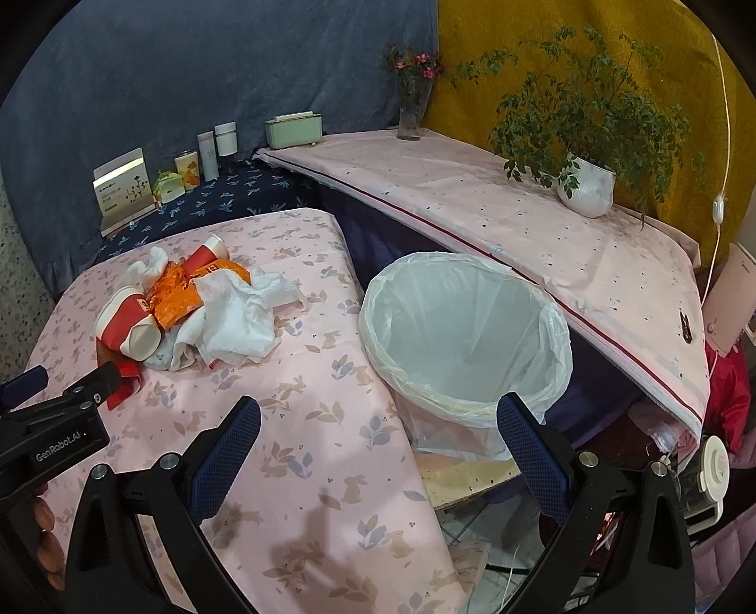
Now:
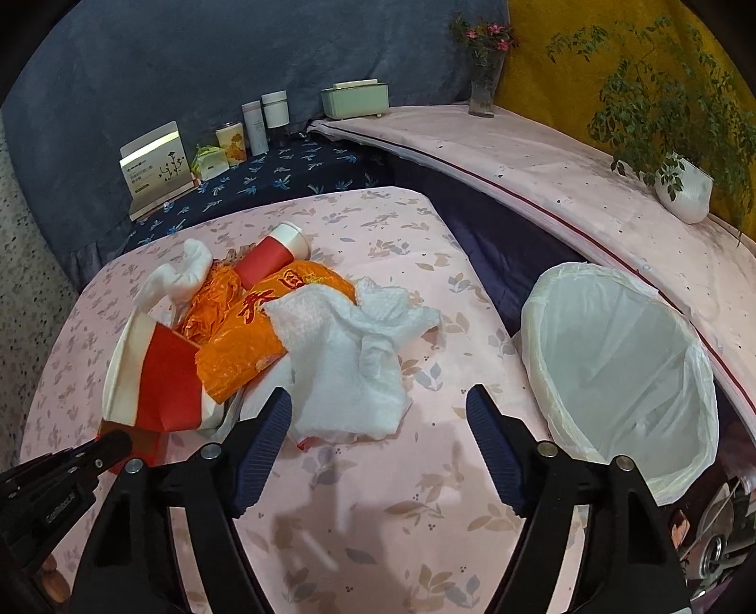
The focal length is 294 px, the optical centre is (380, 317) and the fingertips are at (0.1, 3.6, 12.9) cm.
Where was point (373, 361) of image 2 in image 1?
[251, 311]
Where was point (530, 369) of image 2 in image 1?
[360, 320]
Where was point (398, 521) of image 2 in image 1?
[262, 411]
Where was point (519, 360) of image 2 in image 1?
[357, 317]
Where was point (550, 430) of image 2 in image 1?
[370, 361]
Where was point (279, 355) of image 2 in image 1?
[199, 305]
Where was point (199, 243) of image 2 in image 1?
[160, 249]
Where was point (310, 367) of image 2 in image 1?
[216, 315]
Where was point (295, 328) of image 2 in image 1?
[208, 291]
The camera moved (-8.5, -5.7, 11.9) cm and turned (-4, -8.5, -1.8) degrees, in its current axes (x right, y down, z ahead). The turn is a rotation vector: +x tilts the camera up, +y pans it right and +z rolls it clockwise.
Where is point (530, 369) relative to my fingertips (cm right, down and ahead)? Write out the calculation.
Match in image 1: (360, 320)
Lens distortion: too large to triangulate
Estimated depth ≈ 19.3 cm
Right of the camera ≈ 11.1 cm
Down from the camera ≈ 3.8 cm
From the fingertips = (right, down, depth) - fingertips = (11.1, 3.8, 19.3) - (0.1, 3.6, 12.9) = (11.0, 0.2, 6.4) cm
Would the fingertips close on that exact spot? no
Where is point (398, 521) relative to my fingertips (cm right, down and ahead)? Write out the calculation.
Match in image 1: (262, 411)
Lens distortion: too large to triangulate
Estimated depth ≈ 14.5 cm
Right of the camera ≈ 1.1 cm
Down from the camera ≈ 12.2 cm
From the fingertips = (right, down, depth) - fingertips = (1.1, 12.2, 14.5) - (0.1, 3.6, 12.9) = (1.0, 8.6, 1.6) cm
Would the fingertips close on that exact spot? no
